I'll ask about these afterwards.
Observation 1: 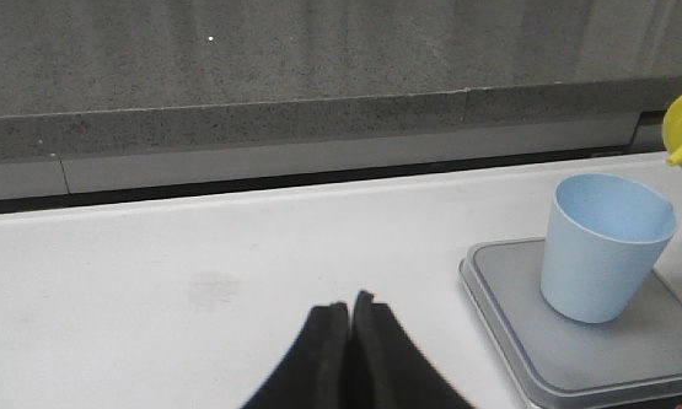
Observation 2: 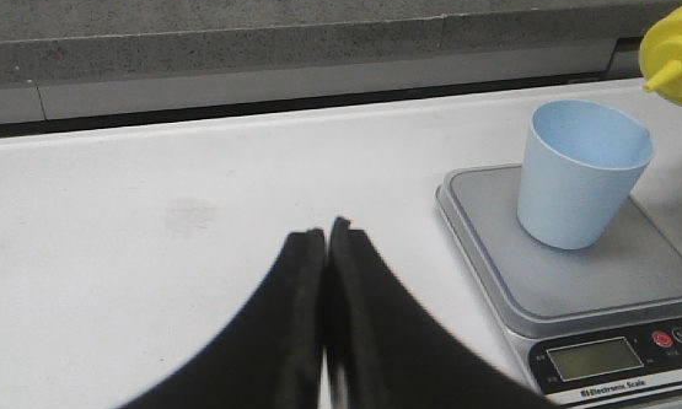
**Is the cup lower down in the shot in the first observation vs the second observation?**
yes

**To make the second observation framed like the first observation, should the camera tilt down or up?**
up

